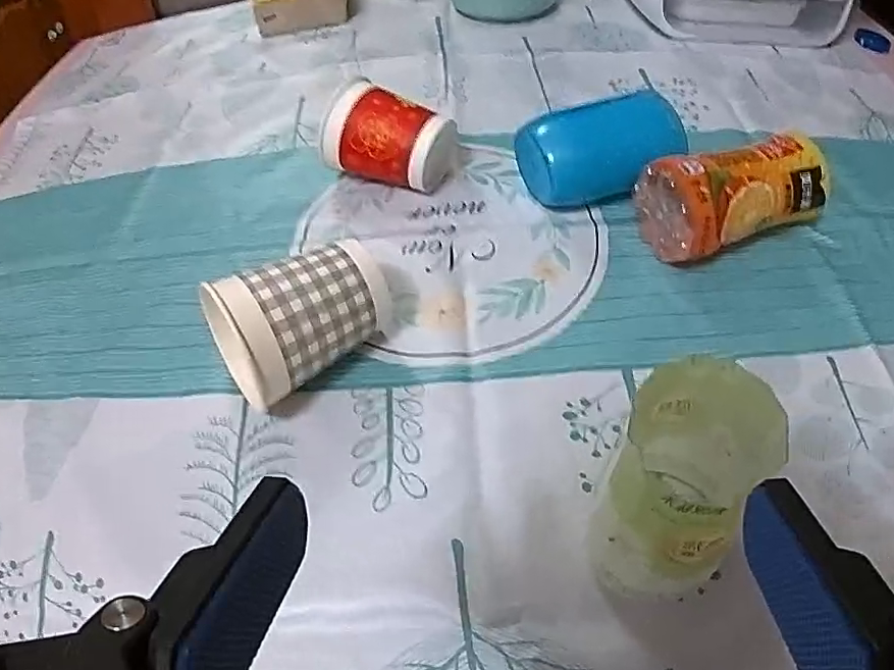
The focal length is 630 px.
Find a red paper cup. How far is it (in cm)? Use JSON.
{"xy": [381, 137], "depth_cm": 38.9}
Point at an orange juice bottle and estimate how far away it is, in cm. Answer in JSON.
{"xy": [693, 201], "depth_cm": 34.4}
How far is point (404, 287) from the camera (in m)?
0.370
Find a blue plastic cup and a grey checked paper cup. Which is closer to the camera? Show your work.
Blue plastic cup: at (580, 155), depth ≈ 38.4 cm
Grey checked paper cup: at (279, 321), depth ≈ 27.9 cm
Compare the depths: 27.9 < 38.4
Closer: grey checked paper cup
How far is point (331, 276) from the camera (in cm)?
30.1
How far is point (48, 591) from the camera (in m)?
0.234
